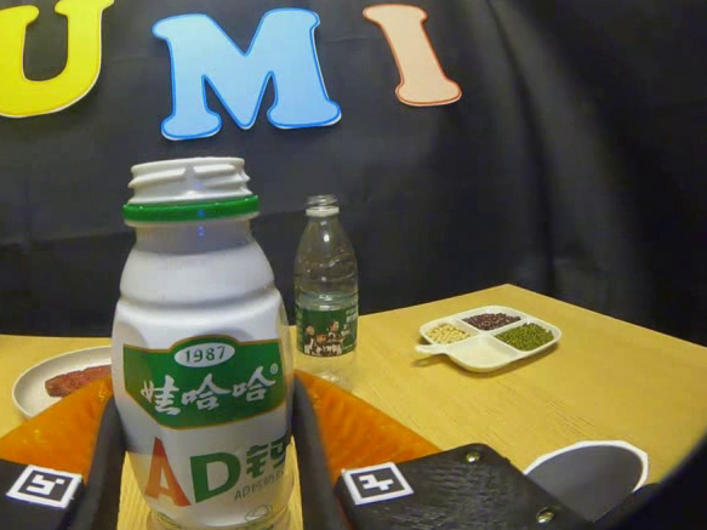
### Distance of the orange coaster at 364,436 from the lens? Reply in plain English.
The depth is 10.3 cm.

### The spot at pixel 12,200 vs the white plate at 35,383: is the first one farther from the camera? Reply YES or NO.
YES

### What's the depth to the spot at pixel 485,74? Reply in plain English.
Its depth is about 88.0 cm.

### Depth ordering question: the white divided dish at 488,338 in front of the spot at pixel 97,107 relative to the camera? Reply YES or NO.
YES

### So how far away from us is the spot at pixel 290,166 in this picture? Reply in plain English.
68.0 cm, roughly.

